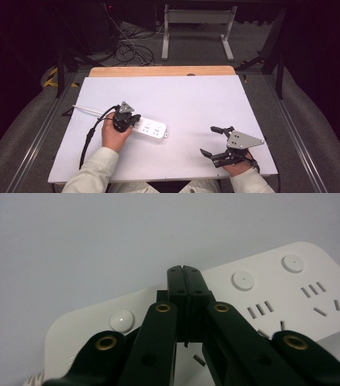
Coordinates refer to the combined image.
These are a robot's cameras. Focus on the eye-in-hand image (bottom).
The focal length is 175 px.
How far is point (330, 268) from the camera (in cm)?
12.7
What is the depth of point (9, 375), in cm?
12.0
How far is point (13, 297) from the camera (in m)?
0.148
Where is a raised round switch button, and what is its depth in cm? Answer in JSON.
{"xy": [122, 318], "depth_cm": 10.7}
